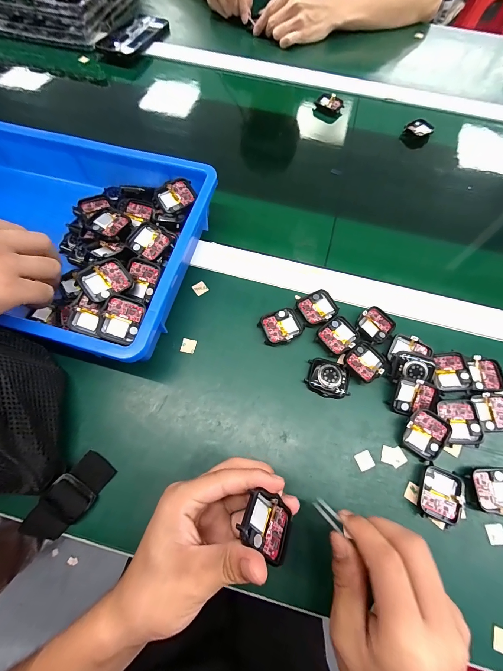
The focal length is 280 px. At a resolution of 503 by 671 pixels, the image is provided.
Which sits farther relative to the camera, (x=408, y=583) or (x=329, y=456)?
(x=329, y=456)

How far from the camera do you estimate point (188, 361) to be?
31.5cm

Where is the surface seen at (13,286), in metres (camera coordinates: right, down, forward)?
(-0.188, -0.039, 0.223)

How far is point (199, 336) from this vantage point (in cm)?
32.5

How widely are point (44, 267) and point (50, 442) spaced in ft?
0.514

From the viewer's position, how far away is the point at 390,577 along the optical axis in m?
0.170

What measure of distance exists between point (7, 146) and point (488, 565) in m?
0.695

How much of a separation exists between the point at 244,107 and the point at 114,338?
1.039 metres

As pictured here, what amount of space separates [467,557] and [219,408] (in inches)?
10.28

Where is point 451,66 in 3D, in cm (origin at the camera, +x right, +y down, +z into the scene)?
(39.3, -52.8, 55.5)

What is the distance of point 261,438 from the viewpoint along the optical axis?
285 mm

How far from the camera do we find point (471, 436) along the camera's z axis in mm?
280

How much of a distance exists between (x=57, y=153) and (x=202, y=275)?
0.802ft

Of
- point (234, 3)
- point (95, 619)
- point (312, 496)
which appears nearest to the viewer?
point (95, 619)

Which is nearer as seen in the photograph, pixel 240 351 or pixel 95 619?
pixel 95 619

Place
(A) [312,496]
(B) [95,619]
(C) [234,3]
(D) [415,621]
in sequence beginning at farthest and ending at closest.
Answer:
(C) [234,3]
(A) [312,496]
(B) [95,619]
(D) [415,621]

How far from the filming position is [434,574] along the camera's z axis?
7.02 inches

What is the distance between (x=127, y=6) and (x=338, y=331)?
848mm

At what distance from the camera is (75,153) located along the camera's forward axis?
0.363 m

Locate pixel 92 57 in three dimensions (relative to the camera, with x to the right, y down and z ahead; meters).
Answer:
(-0.313, -0.548, 0.557)

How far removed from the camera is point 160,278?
27.9cm

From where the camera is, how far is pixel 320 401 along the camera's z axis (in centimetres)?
29.8
